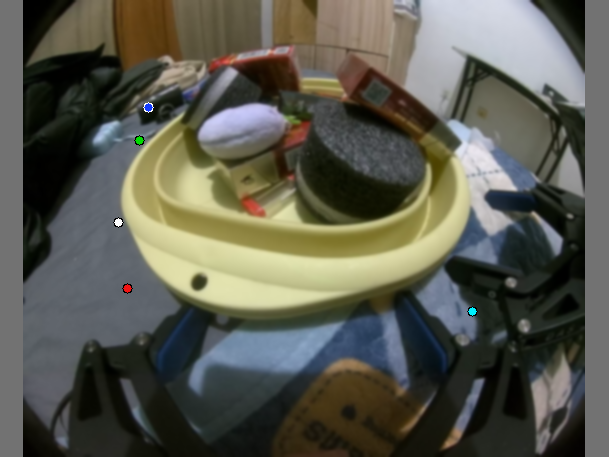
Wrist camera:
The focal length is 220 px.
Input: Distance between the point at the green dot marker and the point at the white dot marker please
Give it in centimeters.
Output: 17.6 cm
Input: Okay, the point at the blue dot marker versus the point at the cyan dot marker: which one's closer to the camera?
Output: the point at the cyan dot marker
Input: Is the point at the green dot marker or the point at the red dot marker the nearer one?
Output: the point at the red dot marker
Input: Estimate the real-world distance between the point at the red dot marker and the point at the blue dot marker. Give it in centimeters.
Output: 35.7 cm
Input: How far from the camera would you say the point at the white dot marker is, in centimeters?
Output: 14.9 cm
